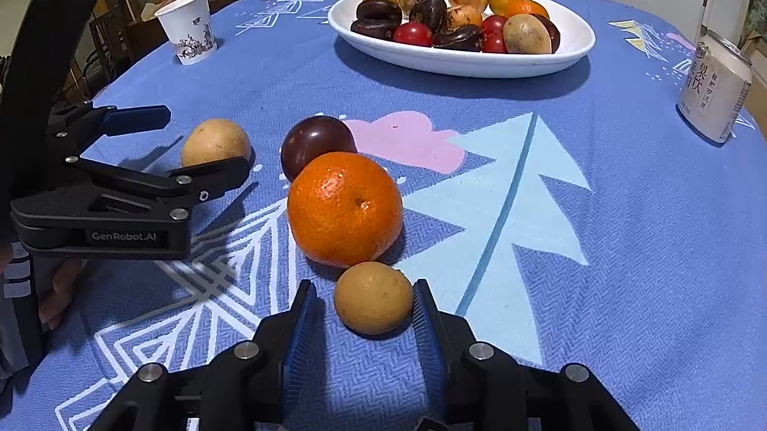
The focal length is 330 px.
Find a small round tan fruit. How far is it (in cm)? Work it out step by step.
Position in the image: (373, 305)
Endpoints: (333, 299), (414, 299)
Apparent size = 414 - 333 = 81 px
True size: about 2.9 cm
Depth = focal length * true size / apparent size = 330 * 2.9 / 81 = 11.8 cm
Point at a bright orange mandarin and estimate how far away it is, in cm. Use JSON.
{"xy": [344, 208], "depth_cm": 11.8}
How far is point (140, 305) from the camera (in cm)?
14.0
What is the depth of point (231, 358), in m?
0.071
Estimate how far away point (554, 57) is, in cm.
18.1
